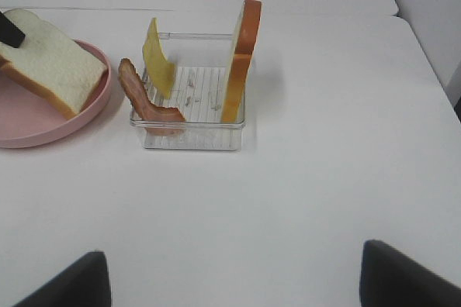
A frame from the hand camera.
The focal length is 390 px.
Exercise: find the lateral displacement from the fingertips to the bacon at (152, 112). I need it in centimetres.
Left by 8.3 cm.
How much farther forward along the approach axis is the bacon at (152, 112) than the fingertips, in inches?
Approximately 14.0 in.
